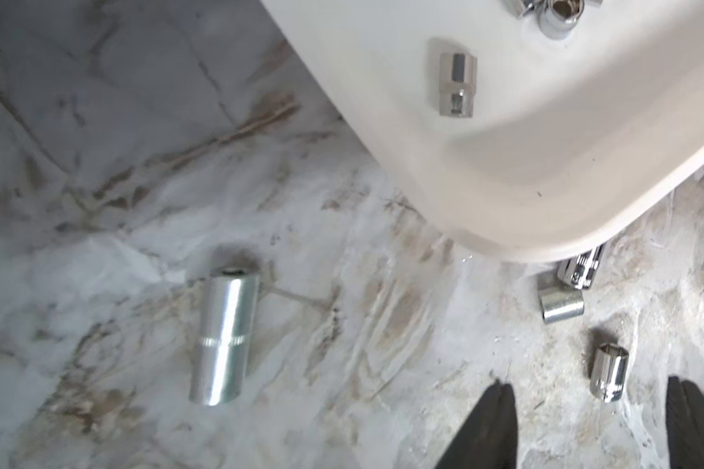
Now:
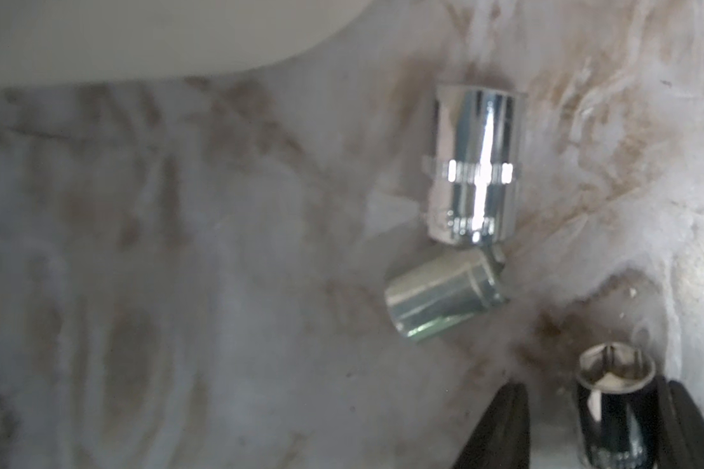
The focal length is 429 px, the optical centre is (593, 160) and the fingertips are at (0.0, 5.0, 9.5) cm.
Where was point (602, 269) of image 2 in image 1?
[612, 309]
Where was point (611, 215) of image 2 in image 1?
[621, 288]
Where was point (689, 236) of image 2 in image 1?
[648, 302]
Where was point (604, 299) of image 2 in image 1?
[610, 323]
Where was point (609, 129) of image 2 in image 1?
[627, 253]
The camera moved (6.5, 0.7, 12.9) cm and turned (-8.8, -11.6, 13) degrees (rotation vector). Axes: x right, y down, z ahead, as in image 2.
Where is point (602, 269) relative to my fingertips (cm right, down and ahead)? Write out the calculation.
In image 1: (612, 309)
Lens distortion: small
Without the rotation = (612, 309) rotated by (8.8, 11.6, -13) degrees = (724, 225)
Disparity in x = 724 - 602 = 122 px
Pixels from centre = 724 - 593 = 131 px
Depth = (focal length * move right - pixels from centre * move ahead) / disparity = (429 * 6.5 - 131 * 12.9) / 122 = (2788.5 - 1689.9) / 122 = 1098.6 / 122 = 9.0 cm
Right of the camera: about 0.2 cm
Down from the camera: about 2.1 cm
From the fingertips = (right, down, depth) - fingertips = (0.2, 2.1, 9.0) - (0.0, 5.0, 9.5) = (0.2, -2.9, -0.5) cm
Would the fingertips close on that exact spot? no
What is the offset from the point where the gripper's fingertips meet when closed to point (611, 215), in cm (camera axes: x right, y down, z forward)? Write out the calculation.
In image 1: (621, 288)
Lens distortion: small
Without the rotation = (621, 288) rotated by (8.8, 11.6, -13) degrees = (729, 203)
Disparity in x = 729 - 611 = 118 px
Pixels from centre = 729 - 593 = 136 px
Depth = (focal length * move right - pixels from centre * move ahead) / disparity = (429 * 6.5 - 136 * 12.9) / 118 = (2788.5 - 1754.4) / 118 = 1034.1 / 118 = 8.8 cm
Right of the camera = (x - centre x) * depth / focal length = (611 - 593) * 8.8 / 429 = 0.4 cm
Down from the camera = (y - centre y) * depth / focal length = (215 - 160) * 8.8 / 429 = 1.1 cm
From the fingertips = (right, down, depth) - fingertips = (0.4, 1.1, 8.8) - (0.0, 5.0, 9.5) = (0.4, -3.9, -0.7) cm
Would the fingertips close on that exact spot? no
